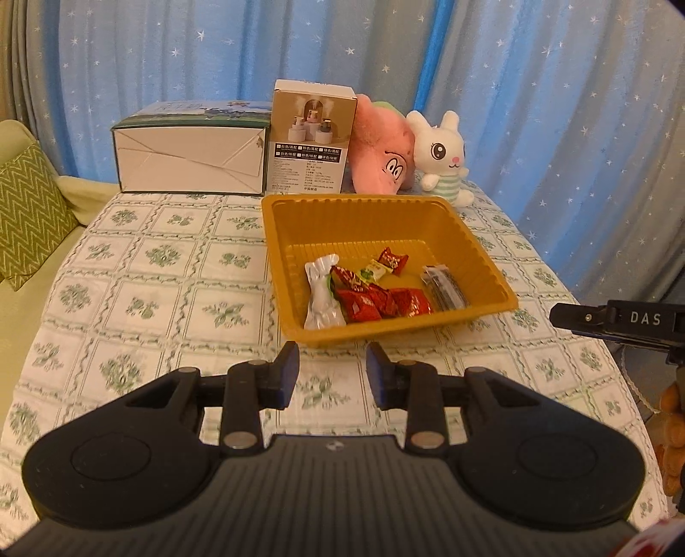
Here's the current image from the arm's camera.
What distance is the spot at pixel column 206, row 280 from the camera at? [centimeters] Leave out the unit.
36.6

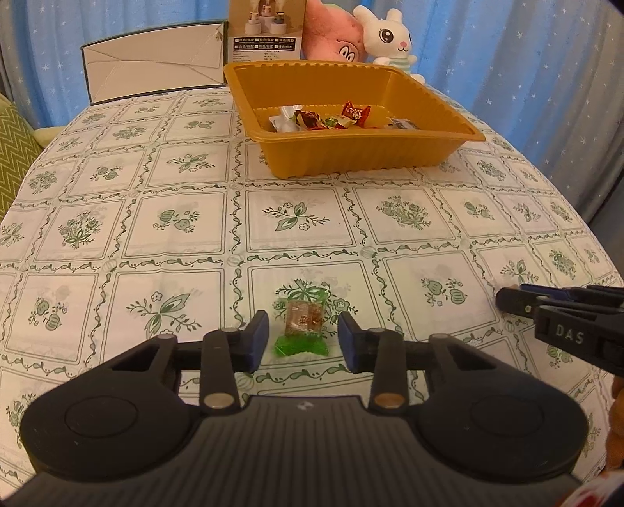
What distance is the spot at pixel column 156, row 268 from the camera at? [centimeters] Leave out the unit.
19.3

